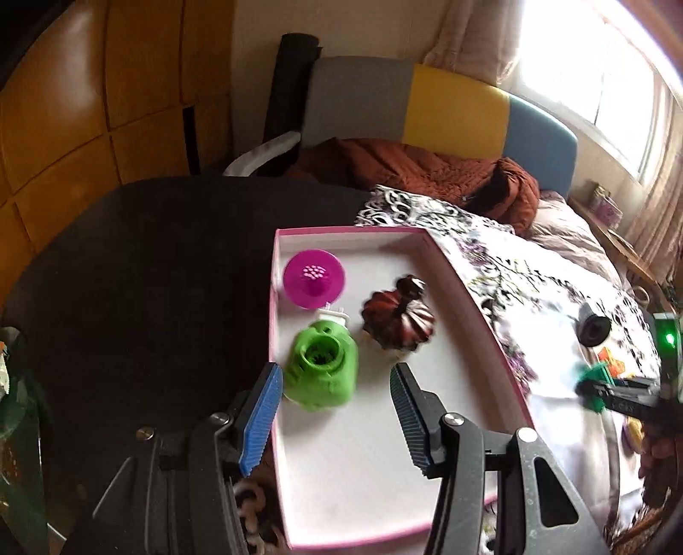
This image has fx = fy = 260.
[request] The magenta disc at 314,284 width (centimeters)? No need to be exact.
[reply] 6 cm.
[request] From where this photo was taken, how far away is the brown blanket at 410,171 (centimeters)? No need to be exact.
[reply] 65 cm.
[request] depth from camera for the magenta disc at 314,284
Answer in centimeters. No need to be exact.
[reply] 24 cm.
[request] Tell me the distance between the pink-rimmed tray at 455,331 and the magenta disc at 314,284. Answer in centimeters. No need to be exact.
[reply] 15 cm.
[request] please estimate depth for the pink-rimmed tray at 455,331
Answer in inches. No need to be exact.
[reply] 10 in.
